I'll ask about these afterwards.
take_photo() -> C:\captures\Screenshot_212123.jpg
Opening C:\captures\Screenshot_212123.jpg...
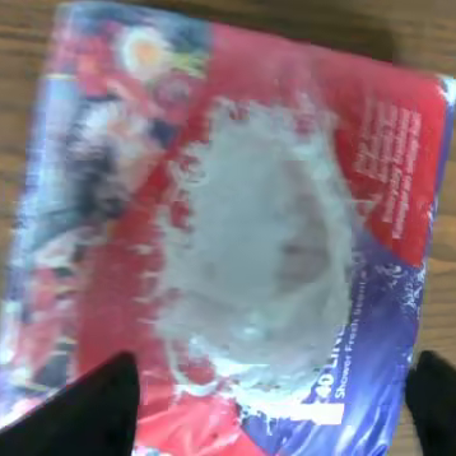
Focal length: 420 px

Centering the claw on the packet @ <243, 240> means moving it 0.3in to the left and 0.8in up.
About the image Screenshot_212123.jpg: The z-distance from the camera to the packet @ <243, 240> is 4.3in.
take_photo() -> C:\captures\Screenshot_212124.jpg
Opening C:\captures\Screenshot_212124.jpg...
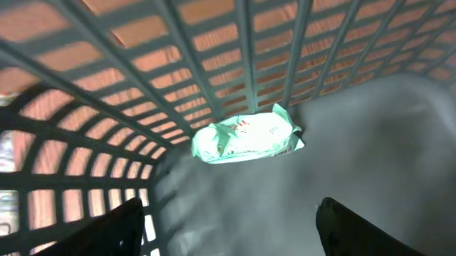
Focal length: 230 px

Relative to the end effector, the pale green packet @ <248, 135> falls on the right.
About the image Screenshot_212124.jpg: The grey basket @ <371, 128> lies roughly 9.3in from the fingertips.
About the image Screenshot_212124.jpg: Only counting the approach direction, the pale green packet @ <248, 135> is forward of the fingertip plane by 5.5in.
